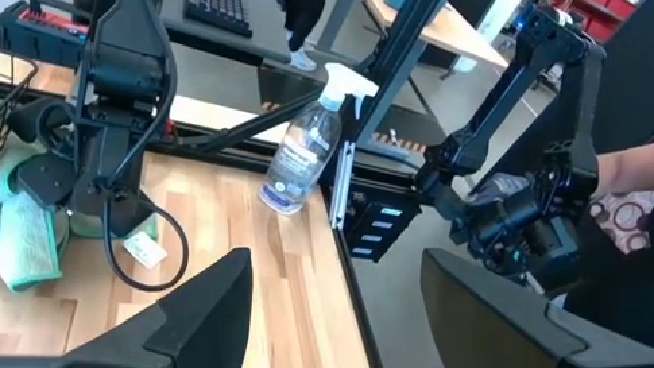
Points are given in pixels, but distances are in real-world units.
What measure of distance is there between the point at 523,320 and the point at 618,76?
2647 millimetres

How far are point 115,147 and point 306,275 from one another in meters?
0.35

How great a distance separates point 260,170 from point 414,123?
269.9 cm

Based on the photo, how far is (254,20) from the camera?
1.09m

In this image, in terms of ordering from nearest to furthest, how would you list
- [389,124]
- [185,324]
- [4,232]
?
[185,324] → [4,232] → [389,124]

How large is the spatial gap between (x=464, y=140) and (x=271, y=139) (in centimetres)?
36.3

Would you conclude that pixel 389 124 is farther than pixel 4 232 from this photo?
Yes

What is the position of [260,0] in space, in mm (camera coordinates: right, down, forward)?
(-186, -513, 1217)

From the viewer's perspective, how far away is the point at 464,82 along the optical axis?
456.1cm

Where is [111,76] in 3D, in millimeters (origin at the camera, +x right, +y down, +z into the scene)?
(-192, -96, 376)

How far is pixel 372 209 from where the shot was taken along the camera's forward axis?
90.1cm

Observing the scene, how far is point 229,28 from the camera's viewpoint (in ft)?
3.27

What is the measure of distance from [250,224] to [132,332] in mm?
618

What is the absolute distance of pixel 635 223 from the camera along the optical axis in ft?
6.91

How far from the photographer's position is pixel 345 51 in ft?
11.95

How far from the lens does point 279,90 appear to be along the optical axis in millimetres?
2843

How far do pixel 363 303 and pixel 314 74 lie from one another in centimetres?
281.4

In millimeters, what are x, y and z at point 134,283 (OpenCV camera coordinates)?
(-226, 117, 496)

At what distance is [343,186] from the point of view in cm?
77.9

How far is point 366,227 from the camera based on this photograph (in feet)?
3.05

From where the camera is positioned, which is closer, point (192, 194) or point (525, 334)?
point (525, 334)

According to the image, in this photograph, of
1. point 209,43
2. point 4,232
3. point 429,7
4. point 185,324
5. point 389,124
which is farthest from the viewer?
point 389,124

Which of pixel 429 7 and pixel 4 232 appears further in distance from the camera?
pixel 429 7
